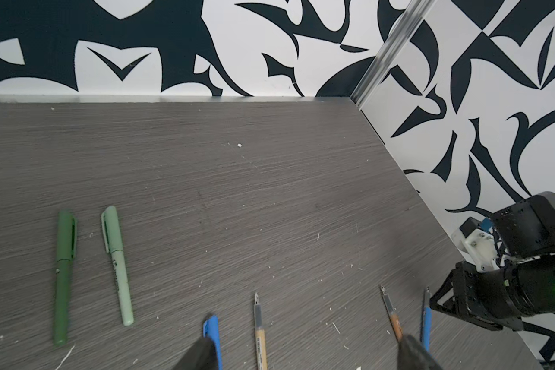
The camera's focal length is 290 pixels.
Suppose the picture is rotated 180 degrees. Which side of the gripper would the pale green pen at (117, 264) then be on, left or right?
[1] right [2] left
[1] right

As a shutter curtain closes across the frame starting from the left, which is hidden last, the dark green pen at (63, 283) or the uncapped tan pen at (261, 354)?
[1] the uncapped tan pen [2] the dark green pen
[1] the uncapped tan pen

Tallying items from right to left across the image, does the uncapped tan pen at (261, 354) get tallied before the dark green pen at (63, 283)?
[1] yes [2] no
[1] yes

Where, left or right, would the pale green pen at (117, 264) be in a top-bottom flipped copy of the picture?
[1] right [2] left
[2] left

